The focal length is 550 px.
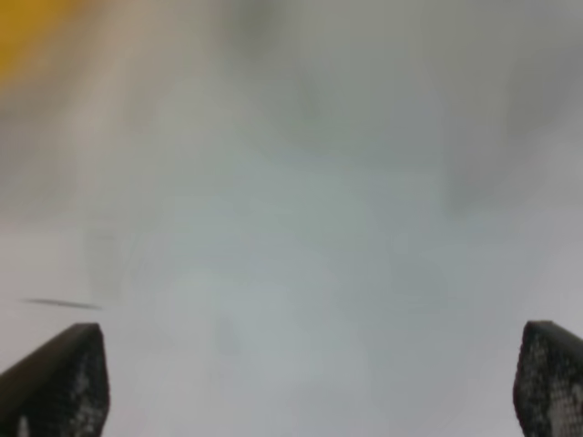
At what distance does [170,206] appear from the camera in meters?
0.195

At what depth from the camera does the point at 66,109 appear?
0.673 ft

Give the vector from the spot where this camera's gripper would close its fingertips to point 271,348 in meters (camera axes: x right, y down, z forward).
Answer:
(-0.011, 0.013, 0.072)

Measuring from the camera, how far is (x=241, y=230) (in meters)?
0.188

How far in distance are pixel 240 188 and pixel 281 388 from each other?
0.071 meters

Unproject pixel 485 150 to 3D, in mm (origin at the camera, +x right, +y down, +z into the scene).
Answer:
(56, -21, 159)

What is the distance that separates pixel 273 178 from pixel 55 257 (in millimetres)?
98

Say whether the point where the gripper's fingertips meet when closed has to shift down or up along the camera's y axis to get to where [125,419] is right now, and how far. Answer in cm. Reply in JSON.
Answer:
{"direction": "down", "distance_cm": 4.6}

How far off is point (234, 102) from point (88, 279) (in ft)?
0.300

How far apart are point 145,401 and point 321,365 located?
2.89 inches

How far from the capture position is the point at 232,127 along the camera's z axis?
0.598 ft

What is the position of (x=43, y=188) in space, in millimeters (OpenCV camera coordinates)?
(-95, -13, 215)

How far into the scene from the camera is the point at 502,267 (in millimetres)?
163

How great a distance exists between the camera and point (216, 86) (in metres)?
0.182

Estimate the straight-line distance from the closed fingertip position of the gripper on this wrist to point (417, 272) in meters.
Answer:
0.064

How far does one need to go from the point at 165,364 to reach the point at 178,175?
72 mm

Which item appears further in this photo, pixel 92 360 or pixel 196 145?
pixel 196 145

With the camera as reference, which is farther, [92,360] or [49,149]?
[49,149]

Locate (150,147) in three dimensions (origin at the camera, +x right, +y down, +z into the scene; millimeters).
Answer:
(-49, -26, 193)

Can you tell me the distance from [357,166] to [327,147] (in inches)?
0.44

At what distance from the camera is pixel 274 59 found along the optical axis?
0.174 meters

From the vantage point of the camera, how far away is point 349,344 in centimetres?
18.2

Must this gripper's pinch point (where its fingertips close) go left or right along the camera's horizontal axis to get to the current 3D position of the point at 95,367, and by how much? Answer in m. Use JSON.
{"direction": "left", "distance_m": 0.045}

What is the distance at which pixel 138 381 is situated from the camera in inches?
8.32
